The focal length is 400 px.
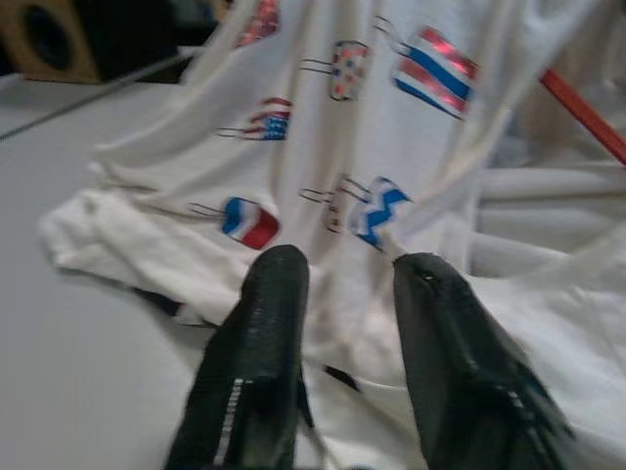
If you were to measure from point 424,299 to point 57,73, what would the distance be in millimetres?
979

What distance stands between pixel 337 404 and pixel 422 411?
0.434ft

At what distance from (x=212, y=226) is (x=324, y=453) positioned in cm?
16.7

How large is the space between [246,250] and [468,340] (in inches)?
8.53

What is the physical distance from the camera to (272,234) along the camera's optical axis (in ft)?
0.86

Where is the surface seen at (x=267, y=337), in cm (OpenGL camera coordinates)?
(-0.8, -1.7, -6.6)

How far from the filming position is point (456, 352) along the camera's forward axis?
2.49 inches

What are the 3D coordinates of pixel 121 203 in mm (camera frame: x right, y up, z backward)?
(-168, 27, -346)

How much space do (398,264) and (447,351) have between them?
0.092 ft

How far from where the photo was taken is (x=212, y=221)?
28.8cm

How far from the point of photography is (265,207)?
10.57 inches

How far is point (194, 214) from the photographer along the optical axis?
0.968ft

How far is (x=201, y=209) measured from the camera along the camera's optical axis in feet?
0.96

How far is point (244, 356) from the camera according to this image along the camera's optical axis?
0.205 feet

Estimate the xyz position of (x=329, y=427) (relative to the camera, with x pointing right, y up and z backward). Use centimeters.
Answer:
(0.7, -9.4, -19.2)

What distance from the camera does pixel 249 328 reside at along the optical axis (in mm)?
67

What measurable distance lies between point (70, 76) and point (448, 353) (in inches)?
37.98

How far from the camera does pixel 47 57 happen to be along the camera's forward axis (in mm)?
799
